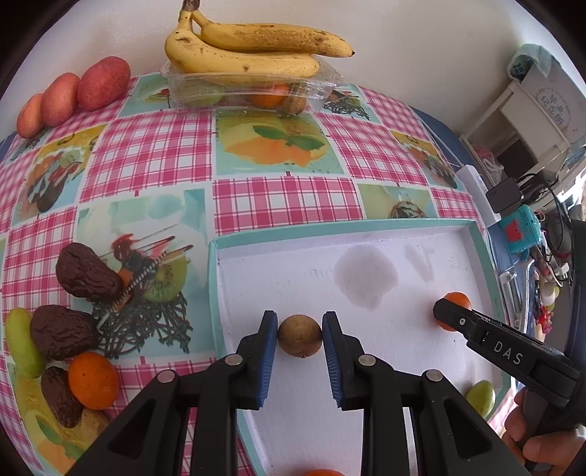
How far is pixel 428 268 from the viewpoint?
0.616ft

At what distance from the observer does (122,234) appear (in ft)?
0.414

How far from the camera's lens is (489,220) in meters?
0.271

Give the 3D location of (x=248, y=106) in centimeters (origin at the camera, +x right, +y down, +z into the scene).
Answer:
(-4.8, -14.5, 21.5)

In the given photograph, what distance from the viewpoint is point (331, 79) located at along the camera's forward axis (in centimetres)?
20.0

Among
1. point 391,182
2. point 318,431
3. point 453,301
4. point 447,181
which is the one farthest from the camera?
point 447,181

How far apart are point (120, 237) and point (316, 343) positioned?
0.481ft

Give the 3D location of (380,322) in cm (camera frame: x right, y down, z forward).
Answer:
(6.6, 6.2, 15.1)

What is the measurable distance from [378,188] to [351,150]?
0.050 meters

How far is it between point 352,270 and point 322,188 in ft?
0.234

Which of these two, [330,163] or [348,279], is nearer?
[348,279]

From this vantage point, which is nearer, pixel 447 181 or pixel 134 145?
pixel 134 145

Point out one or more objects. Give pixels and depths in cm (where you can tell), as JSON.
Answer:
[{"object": "tablecloth", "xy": [154, 154], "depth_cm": 15.6}, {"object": "dark fruits", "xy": [88, 277]}, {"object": "brown fruit", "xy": [299, 336], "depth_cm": 10.5}, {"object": "clamshell box", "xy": [249, 88], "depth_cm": 17.8}]

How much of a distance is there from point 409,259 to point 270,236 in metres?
0.132

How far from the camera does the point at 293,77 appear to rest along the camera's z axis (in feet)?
0.566

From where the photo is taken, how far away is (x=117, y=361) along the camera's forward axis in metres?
0.093

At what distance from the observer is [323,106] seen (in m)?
0.264

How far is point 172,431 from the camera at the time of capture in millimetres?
39
